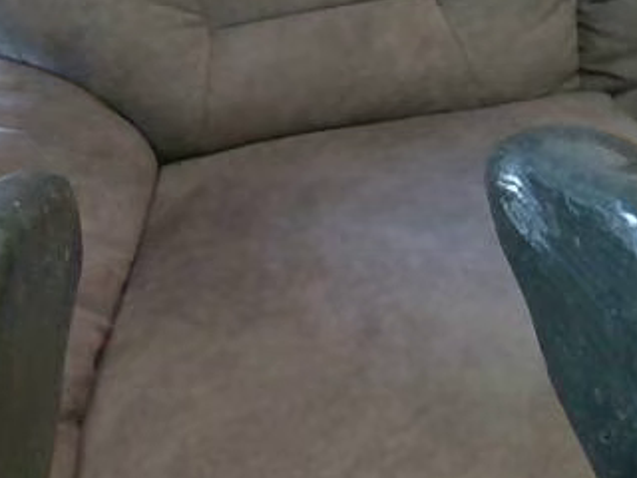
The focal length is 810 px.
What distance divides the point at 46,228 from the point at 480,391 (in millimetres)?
476

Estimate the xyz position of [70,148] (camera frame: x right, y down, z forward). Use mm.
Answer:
(-237, -87, 744)

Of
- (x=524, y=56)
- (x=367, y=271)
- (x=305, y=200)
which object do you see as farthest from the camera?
(x=524, y=56)

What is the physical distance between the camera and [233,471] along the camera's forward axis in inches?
20.26

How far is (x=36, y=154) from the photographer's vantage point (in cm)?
70.8

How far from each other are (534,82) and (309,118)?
23.1cm

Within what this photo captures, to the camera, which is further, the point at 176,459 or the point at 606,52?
the point at 606,52

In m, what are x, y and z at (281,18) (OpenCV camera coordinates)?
(-0.038, -0.222, 0.808)

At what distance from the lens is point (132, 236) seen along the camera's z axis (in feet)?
2.384

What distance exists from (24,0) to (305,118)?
1.032 feet

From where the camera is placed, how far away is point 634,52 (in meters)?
0.853

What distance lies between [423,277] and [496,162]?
513 millimetres

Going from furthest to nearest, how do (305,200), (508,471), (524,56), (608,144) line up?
(524,56) → (305,200) → (508,471) → (608,144)

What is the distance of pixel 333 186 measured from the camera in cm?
74.1

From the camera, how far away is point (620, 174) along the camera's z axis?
0.081 metres

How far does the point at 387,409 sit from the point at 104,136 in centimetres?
42.7

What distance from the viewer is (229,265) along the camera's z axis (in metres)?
0.662

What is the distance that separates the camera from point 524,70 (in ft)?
2.767

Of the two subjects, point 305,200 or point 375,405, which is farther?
point 305,200

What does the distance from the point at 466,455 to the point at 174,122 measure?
1.572 ft

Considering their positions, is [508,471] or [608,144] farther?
[508,471]

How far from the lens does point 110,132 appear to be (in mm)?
805

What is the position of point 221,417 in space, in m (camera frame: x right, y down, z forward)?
(-0.066, 0.120, 0.543)
